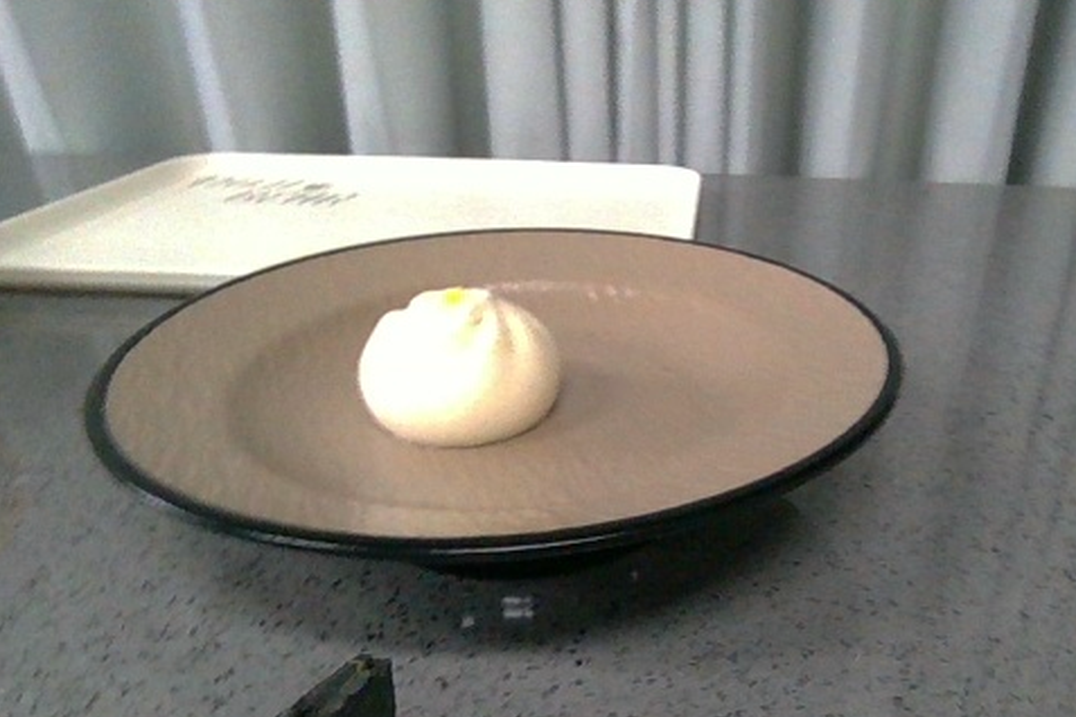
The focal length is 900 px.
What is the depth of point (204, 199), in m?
0.597
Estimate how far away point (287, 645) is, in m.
0.218
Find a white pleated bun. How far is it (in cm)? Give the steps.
Position in the image: (461, 370)
Edges: (357, 367), (560, 367)
Size in the image = 560 - 357 = 203 px
Physical size ≈ 5.8 cm
Depth = focal length × physical size / size in the image = 900 × 5.8 / 203 = 25.7 cm
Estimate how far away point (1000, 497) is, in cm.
28.5
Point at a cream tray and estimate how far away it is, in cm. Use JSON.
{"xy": [122, 222], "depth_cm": 54.8}
